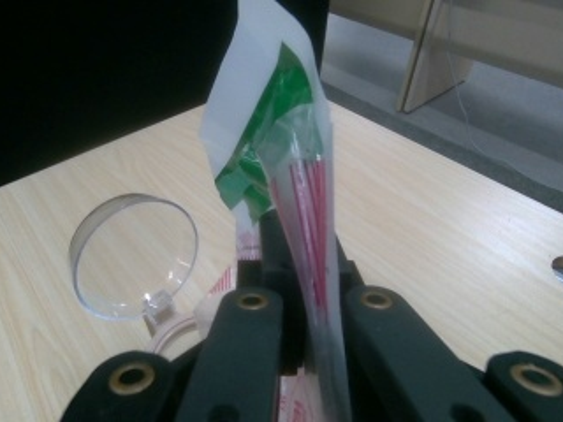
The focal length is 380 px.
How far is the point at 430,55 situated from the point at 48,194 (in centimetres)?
162.6

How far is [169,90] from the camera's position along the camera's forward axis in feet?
2.747

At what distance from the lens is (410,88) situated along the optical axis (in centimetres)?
169.2

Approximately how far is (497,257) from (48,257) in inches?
19.17

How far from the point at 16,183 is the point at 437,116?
1627 mm

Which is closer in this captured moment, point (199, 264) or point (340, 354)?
point (340, 354)

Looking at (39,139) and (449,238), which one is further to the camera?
(39,139)

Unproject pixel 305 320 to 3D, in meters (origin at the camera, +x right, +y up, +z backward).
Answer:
(0.005, -0.023, -0.079)

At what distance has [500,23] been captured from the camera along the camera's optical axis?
1.438 m

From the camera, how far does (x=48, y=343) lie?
1.085 ft

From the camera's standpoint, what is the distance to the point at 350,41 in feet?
6.316

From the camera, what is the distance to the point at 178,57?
0.811 m

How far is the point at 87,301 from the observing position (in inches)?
8.08

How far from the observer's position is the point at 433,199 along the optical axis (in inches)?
19.34

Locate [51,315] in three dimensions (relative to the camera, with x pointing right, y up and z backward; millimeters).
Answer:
(-221, -101, -351)

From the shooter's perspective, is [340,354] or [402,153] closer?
[340,354]

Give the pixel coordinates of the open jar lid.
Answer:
(132, 255)

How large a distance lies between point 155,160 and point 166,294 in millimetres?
321
